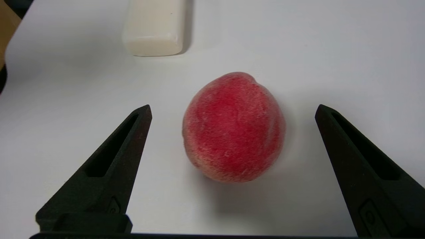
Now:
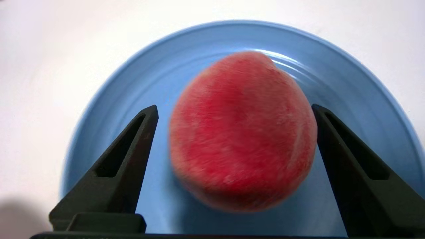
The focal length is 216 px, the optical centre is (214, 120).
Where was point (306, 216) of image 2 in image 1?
out of view
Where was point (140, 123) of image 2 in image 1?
on the gripper
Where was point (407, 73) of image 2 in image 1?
out of view
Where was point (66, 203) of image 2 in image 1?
on the gripper
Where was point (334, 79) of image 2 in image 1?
out of view
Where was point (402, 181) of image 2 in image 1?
on the gripper
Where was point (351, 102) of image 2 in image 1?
out of view
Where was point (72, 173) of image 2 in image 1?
out of view
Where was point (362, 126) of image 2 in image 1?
out of view
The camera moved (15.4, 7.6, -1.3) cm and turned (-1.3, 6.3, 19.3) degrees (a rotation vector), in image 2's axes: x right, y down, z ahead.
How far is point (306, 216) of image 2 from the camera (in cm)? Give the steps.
Match in image 1: out of view, so can't triangulate
Estimated depth ≈ 13.6 cm
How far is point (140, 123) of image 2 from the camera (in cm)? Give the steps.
Match in image 1: it moves with the camera, so can't triangulate
Estimated depth ≈ 10.2 cm
